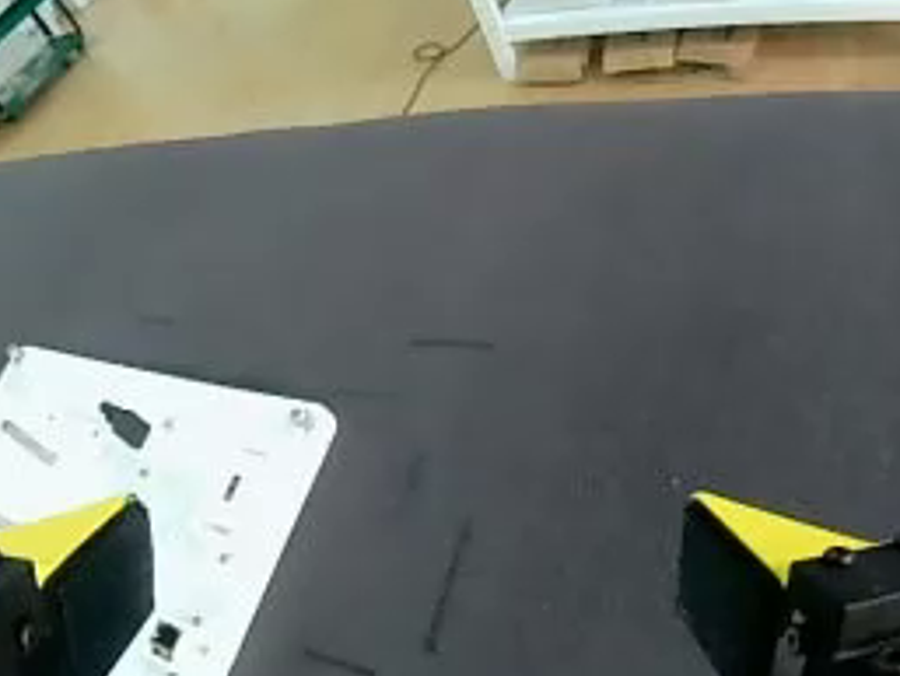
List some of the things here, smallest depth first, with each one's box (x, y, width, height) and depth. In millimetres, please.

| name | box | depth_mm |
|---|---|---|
| cardboard box | [676, 28, 84, 46] | 1448 |
| cardboard box | [602, 32, 74, 45] | 1507 |
| cardboard box | [515, 39, 80, 45] | 1600 |

